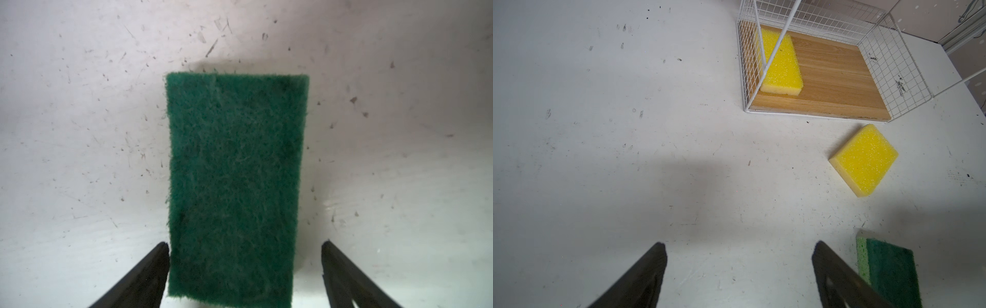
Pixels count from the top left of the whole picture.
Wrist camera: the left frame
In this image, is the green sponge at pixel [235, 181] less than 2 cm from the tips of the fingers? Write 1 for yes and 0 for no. 0
